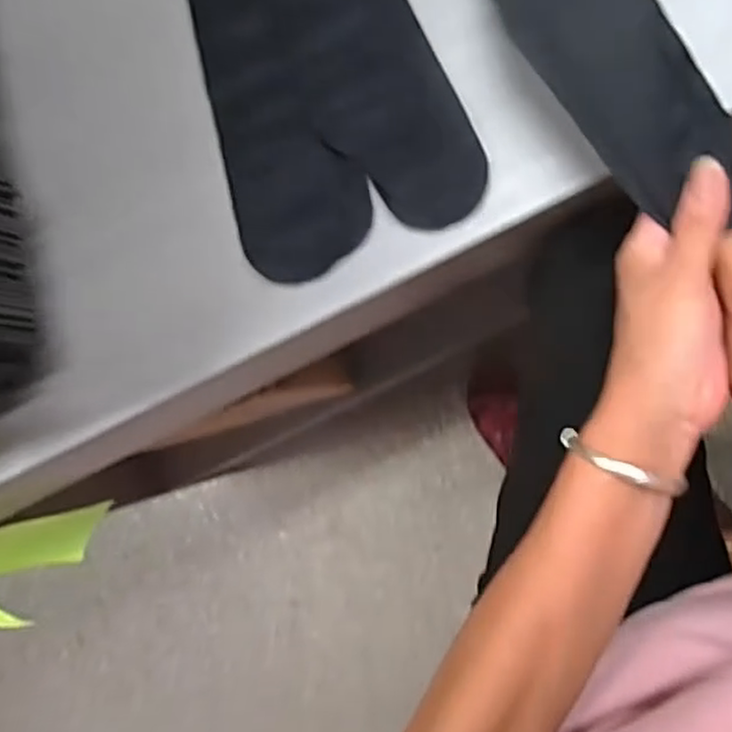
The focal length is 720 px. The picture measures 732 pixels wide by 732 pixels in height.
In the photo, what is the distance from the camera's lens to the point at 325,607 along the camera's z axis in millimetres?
1172

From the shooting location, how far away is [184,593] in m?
1.236

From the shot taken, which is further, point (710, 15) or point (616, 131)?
point (710, 15)

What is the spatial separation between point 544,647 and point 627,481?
0.296ft

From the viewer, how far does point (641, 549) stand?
337mm

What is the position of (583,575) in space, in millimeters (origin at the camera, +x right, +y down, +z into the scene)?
(108, 100, 336)

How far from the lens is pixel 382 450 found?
116.0 centimetres

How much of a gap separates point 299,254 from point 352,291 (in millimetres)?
37

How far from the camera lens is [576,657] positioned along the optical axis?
1.136 ft

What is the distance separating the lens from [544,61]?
0.347m

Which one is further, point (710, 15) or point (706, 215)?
point (710, 15)

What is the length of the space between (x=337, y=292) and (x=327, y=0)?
0.175m

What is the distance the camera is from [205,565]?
1228 mm

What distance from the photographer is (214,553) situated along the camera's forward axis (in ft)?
4.007

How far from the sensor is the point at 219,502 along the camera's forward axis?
1217 millimetres

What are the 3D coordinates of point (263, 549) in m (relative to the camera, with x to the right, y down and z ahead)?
(-0.140, 0.282, 1.197)

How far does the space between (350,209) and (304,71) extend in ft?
0.285

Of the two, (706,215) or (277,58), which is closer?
(706,215)

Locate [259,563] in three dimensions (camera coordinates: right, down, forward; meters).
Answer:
(-0.145, 0.303, 1.199)

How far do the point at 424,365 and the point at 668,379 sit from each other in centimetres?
68.5

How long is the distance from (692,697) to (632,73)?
0.305 m
